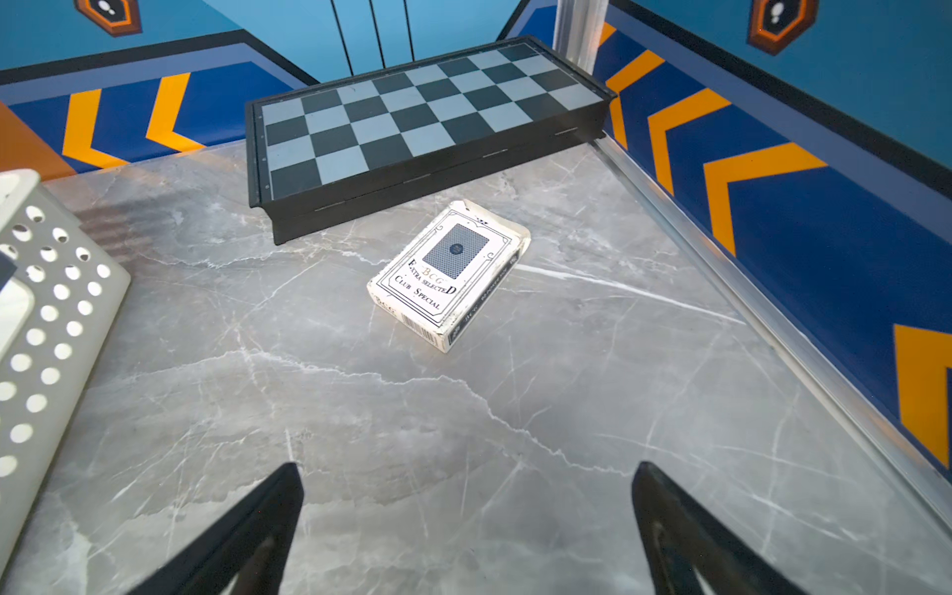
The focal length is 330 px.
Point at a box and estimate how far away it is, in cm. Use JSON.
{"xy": [434, 286], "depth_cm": 21.5}
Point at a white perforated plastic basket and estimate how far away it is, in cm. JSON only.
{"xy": [84, 286], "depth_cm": 21.0}
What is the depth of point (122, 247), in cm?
27.2
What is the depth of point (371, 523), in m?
0.160
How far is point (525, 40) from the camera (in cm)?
38.7
